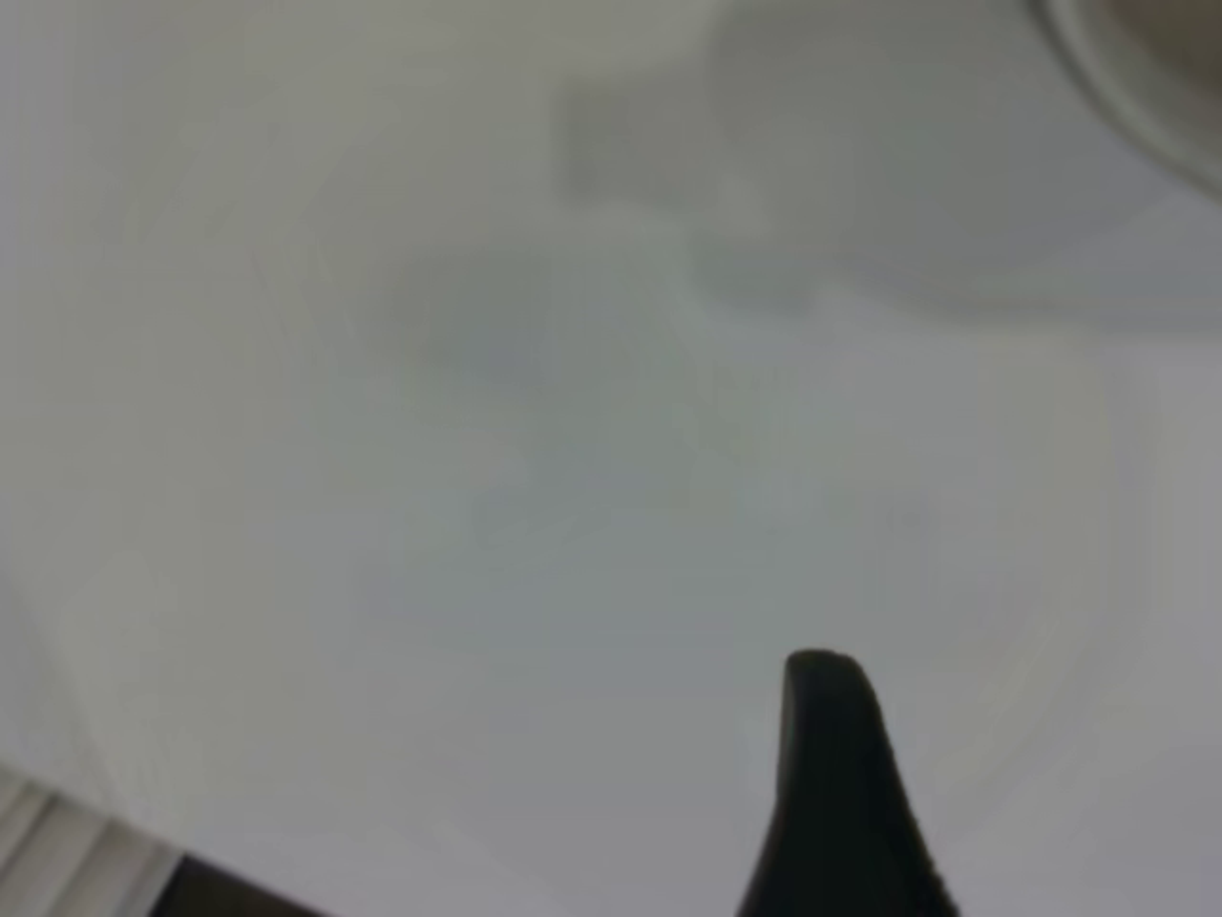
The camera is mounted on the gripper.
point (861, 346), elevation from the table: 0 centimetres
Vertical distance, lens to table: 21 centimetres
